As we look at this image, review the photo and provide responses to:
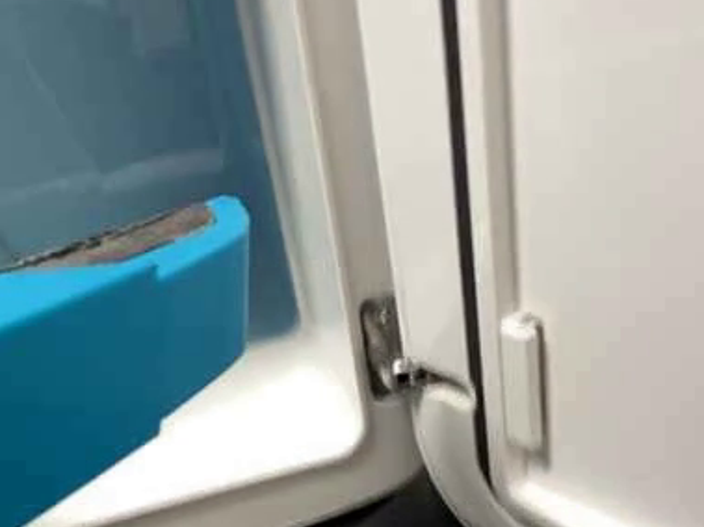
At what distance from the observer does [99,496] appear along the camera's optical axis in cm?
25.1

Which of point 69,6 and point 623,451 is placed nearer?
point 623,451

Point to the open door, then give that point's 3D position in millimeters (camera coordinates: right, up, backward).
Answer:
(675, 253), at (60, 1, -163)

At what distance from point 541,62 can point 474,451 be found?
0.10m

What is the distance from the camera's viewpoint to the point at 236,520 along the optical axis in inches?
9.93

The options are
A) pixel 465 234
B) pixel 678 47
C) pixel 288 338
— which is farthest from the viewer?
pixel 288 338

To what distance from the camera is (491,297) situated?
195mm

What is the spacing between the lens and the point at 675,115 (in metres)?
0.15

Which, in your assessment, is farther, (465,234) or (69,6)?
(69,6)

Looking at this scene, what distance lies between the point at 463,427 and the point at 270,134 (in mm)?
124

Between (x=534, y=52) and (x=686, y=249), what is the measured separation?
49mm

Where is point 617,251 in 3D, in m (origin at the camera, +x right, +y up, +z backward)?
(0.053, 0.002, -0.173)

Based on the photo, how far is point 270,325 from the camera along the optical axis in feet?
1.07

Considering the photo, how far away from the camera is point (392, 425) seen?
25.5cm

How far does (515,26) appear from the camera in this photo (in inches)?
6.80

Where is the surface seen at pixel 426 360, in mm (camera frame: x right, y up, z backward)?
(20, -27, -226)

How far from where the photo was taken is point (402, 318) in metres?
0.23

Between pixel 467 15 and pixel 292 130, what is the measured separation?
0.08m
